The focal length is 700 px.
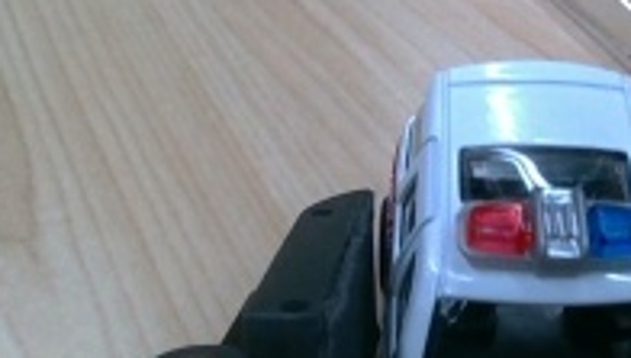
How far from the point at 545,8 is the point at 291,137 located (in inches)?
2.56

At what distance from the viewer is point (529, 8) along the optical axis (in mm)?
153

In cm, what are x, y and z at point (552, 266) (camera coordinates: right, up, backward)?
(2.5, -0.9, -7.1)

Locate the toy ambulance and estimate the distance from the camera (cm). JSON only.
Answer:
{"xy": [529, 291], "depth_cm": 7.0}

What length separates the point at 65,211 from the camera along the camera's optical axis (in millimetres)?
137

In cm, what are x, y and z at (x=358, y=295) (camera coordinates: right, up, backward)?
(0.5, -1.3, -8.1)

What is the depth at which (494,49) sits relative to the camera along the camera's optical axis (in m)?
0.147

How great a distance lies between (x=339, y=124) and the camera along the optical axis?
0.460ft

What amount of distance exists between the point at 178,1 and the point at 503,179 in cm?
10.9

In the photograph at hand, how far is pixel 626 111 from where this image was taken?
81mm

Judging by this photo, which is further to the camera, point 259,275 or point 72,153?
point 72,153

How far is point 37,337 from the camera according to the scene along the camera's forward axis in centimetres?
12.3

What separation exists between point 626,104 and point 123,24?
0.378 feet

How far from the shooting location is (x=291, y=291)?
2.87 inches

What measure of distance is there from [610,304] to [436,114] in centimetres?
3.1

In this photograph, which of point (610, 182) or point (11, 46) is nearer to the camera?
point (610, 182)

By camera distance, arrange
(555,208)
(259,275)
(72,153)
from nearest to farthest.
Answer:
(555,208)
(259,275)
(72,153)

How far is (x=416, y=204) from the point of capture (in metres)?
0.081
